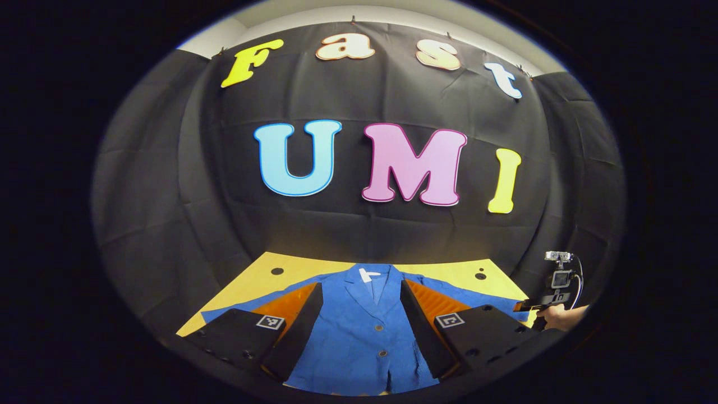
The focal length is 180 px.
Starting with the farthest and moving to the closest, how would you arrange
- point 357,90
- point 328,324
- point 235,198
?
point 235,198, point 357,90, point 328,324

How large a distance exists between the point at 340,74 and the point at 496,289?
1.04m

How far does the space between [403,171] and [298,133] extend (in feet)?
1.23

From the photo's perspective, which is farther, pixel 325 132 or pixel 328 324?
pixel 325 132

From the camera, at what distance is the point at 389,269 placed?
2.148 feet

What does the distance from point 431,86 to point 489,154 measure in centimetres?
33.9

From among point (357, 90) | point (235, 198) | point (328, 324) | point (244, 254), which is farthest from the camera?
point (244, 254)

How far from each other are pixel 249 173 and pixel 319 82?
0.47 meters

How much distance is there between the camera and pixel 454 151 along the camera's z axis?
502 mm

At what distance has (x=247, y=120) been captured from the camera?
52.0 centimetres

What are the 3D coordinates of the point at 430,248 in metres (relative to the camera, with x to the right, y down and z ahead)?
(0.282, 0.188, 0.651)

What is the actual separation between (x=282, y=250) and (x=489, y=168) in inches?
36.74

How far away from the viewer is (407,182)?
0.56 metres

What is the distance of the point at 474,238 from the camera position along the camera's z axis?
619 millimetres

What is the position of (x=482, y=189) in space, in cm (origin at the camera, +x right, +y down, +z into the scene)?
(44.8, -6.7, 54.0)

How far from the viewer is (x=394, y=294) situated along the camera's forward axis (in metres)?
0.52

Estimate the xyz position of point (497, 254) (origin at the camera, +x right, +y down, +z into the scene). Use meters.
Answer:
(0.667, 0.263, 0.642)

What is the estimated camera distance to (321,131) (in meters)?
0.53

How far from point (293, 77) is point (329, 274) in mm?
853

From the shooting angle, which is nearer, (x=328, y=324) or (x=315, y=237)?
(x=328, y=324)

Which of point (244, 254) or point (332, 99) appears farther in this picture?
point (244, 254)

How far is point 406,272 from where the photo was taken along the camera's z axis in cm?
62.3

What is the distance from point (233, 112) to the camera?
50.4 centimetres
